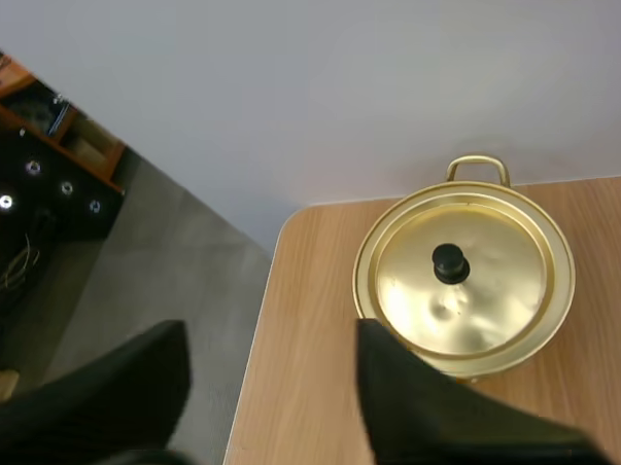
distance from camera to the spot at pixel column 454, row 10?
1: 26.3 cm
2: 16.5 cm
3: 10.3 cm
4: 6.5 cm
1: 26.3 cm

Find the distance between the spot at pixel column 566, row 287 and the spot at pixel column 14, row 358.
1: 150.2 cm
2: 245.5 cm
2: 245.5 cm

Relative to the camera, is the spot at pixel column 255, row 107 farther off than the spot at pixel column 372, row 8?
1: Yes
2: No
1: Yes

How far from the camera would you say the spot at pixel column 140, row 344 is?
1: 9.2 cm
2: 17.0 cm
1: 9.2 cm

distance the spot at pixel column 255, row 107 and the spot at pixel column 140, row 344
1: 32.2 cm
2: 8.7 cm
3: 20.8 cm
4: 13.4 cm
1: 32.2 cm

For my depth test, please say which of the spot at pixel column 11, row 306 and the spot at pixel column 566, row 287 is the farther object.
1: the spot at pixel column 11, row 306
2: the spot at pixel column 566, row 287
1: the spot at pixel column 11, row 306

